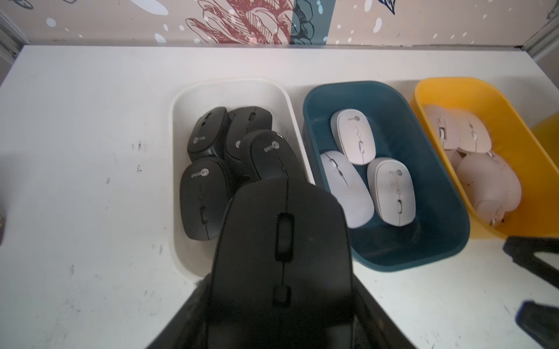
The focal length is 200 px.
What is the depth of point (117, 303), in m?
0.224
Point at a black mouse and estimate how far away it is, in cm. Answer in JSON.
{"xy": [206, 142], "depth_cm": 26.5}
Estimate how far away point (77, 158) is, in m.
0.288
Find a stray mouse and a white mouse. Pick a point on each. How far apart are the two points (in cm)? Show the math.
Stray mouse: at (389, 178), depth ≈ 28.0 cm
White mouse: at (348, 188), depth ≈ 27.4 cm
Offset in the image plane ≈ 6.2 cm
Depth offset = 28.0 - 27.4 = 0.6 cm
Distance = √(offset in the image plane² + depth offset²) = √(6.2² + 0.6²) = 6.2 cm
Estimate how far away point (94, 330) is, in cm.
21.3
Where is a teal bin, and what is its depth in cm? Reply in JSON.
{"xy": [387, 247], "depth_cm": 27.0}
